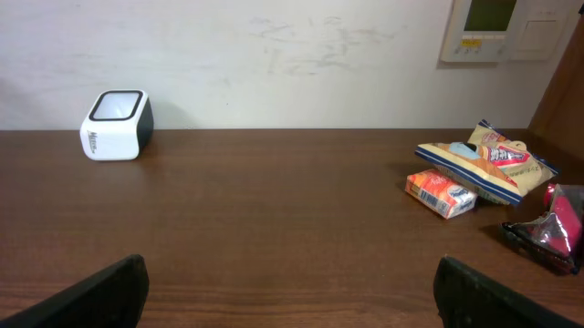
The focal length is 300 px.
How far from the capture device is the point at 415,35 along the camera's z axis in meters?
0.555

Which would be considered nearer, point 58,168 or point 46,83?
point 58,168

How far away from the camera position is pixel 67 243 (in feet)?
1.093

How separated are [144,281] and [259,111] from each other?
0.540 meters

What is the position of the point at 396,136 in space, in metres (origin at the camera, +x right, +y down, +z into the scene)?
(0.218, -0.055, 0.604)

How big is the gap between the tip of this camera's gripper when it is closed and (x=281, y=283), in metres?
0.213

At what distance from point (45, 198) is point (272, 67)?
418 millimetres

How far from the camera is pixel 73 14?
0.514 metres

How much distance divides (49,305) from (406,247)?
0.337 m

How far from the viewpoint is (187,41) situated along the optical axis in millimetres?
543

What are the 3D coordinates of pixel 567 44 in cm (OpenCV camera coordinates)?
(54.2, -23.3, 57.4)

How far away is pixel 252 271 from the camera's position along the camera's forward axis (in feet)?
0.997

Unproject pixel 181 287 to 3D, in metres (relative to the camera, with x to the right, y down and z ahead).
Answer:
(-0.105, 0.120, 0.285)

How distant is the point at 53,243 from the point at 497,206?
1.837ft

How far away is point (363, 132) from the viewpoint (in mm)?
620

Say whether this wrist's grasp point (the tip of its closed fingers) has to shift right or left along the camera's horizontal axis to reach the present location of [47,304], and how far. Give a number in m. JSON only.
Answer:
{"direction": "left", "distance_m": 0.051}

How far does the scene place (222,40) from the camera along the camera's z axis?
545 millimetres

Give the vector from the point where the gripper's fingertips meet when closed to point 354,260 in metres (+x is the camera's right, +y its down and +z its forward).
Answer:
(0.070, 0.070, 0.224)

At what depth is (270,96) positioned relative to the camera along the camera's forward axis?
599mm

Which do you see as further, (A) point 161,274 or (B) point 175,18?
(B) point 175,18

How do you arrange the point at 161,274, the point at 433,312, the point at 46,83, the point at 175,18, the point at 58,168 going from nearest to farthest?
the point at 433,312, the point at 161,274, the point at 58,168, the point at 175,18, the point at 46,83

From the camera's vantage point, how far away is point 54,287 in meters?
0.283

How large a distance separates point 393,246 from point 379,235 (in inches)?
0.83

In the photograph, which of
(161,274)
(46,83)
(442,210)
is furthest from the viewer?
(46,83)

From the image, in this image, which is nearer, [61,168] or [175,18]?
[61,168]

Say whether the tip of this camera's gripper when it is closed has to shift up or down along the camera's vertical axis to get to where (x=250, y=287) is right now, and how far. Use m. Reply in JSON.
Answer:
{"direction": "down", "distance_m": 0.086}

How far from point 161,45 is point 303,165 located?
345 millimetres
